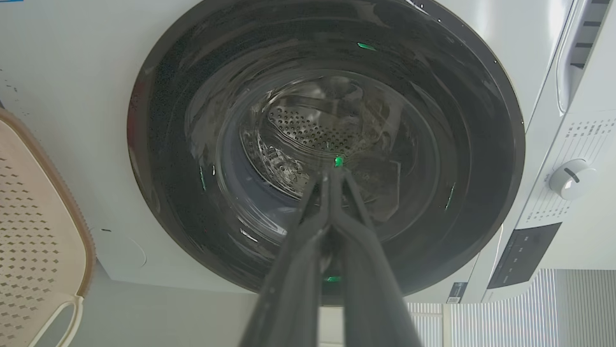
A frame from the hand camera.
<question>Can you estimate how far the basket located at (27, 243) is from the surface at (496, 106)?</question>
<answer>I get 65.0 cm.</answer>
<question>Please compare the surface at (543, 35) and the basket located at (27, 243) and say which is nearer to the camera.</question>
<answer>Going with the surface at (543, 35).</answer>
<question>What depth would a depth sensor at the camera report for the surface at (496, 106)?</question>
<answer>Around 32.6 cm.</answer>
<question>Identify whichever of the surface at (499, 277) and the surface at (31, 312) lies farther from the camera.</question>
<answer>Farther: the surface at (499, 277)</answer>
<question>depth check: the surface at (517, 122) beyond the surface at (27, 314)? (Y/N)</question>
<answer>N</answer>
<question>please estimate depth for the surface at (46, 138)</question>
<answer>Roughly 48.0 cm from the viewpoint.</answer>
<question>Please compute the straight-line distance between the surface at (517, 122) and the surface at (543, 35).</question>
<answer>It's about 9.8 cm.</answer>
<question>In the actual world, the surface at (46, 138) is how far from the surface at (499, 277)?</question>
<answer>It comes to 80.1 cm.</answer>
